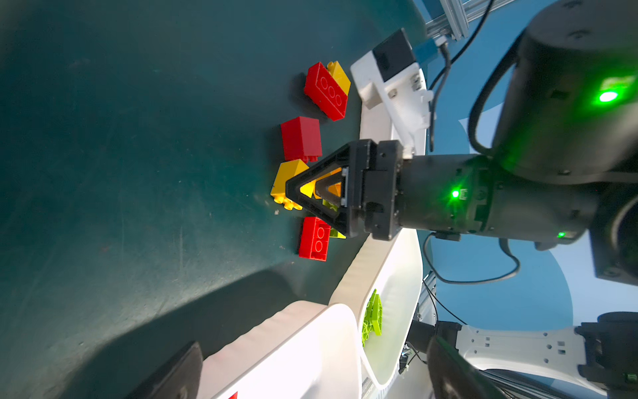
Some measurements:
remaining TCP advance to the yellow lego at (335, 69)? Answer: 11.4 in
Is the gripper pointing at the yellow lego at (335, 69) tightly enough, meaning within 2 in? Answer: No
